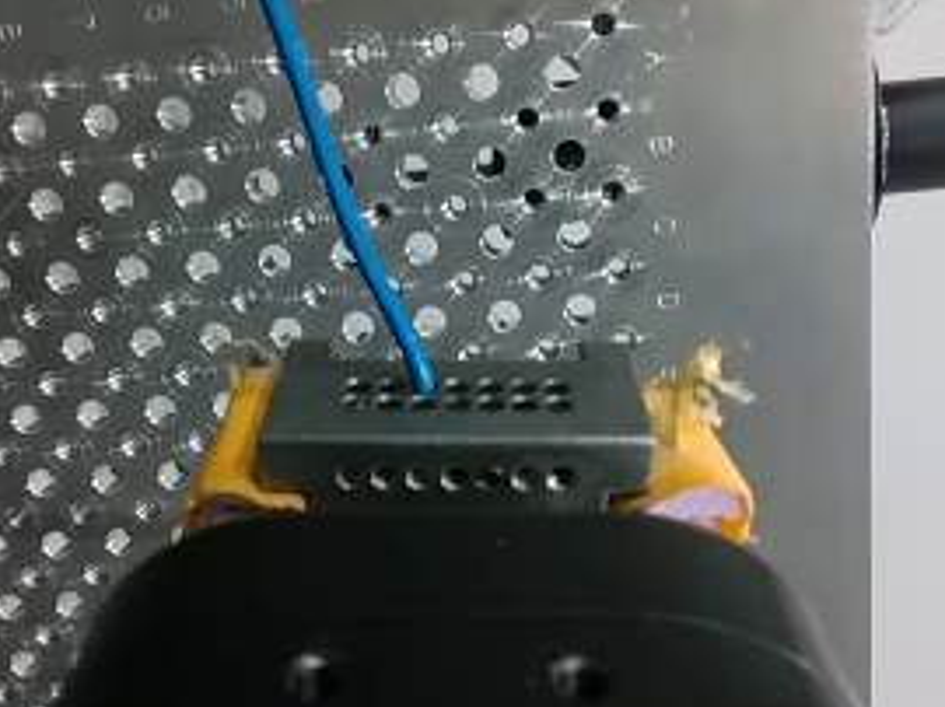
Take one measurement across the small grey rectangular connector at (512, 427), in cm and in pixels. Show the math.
Actual size ≈ 4.2 cm
Edge pixels: (267, 427), (649, 427)
Apparent size = 649 - 267 = 382 px
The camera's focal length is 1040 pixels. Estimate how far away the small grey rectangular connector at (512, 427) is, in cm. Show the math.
Depth = focal length × actual size / apparent size = 1040 × 4.2 / 382 = 11.4 cm
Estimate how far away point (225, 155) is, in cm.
27.9
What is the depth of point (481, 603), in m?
0.080
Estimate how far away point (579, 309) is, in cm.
27.6
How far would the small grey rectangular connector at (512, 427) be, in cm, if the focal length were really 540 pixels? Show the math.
Depth = focal length × actual size / apparent size = 540 × 4.2 / 382 = 5.9 cm
